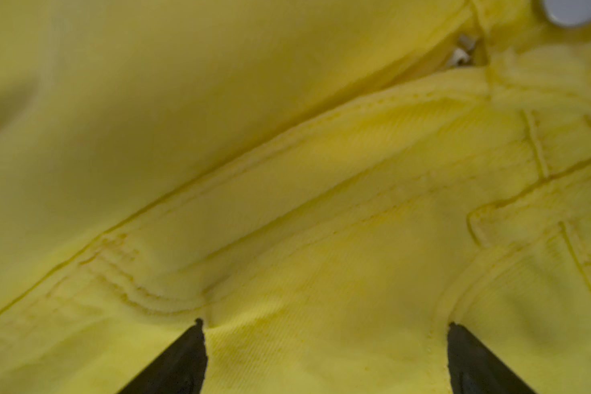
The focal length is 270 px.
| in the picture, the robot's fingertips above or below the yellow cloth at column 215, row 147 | below |
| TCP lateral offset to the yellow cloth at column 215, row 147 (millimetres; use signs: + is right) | -37 |
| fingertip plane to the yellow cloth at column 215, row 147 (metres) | 0.027 |
